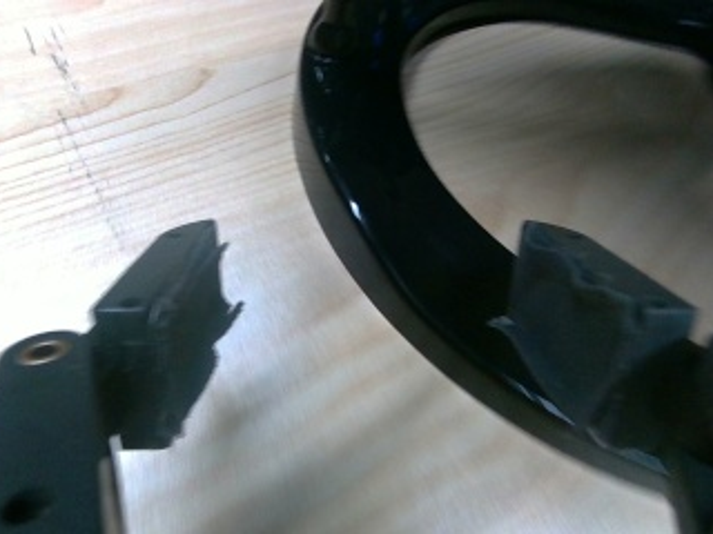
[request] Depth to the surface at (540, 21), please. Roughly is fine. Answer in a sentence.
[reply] Relative to the camera, the surface at (540, 21) sits at a depth of 252 mm.
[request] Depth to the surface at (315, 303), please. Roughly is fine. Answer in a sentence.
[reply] Relative to the camera, the surface at (315, 303) sits at a depth of 140 mm.
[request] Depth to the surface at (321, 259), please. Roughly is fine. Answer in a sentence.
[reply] Relative to the camera, the surface at (321, 259) sits at a depth of 148 mm.
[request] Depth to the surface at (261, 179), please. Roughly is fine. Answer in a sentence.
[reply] Relative to the camera, the surface at (261, 179) sits at a depth of 161 mm.
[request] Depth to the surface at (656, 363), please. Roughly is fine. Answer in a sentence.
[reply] Relative to the camera, the surface at (656, 363) sits at a depth of 69 mm.
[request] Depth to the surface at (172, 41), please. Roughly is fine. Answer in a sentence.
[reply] Relative to the camera, the surface at (172, 41) sits at a depth of 191 mm.
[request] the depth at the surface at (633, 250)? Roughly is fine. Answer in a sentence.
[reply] The z-distance from the camera to the surface at (633, 250) is 177 mm.
